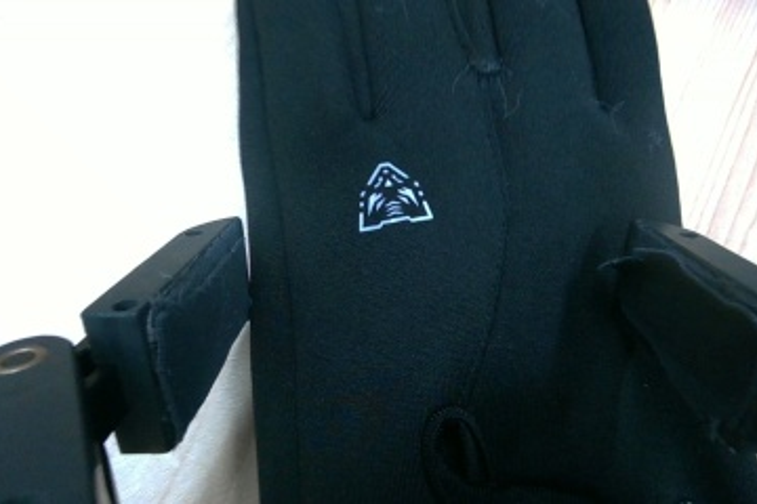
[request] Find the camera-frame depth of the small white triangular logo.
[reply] 0.104 m or so.
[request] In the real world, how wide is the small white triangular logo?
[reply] Best guess: 0.014 m.
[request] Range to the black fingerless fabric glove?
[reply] That's 0.112 m.
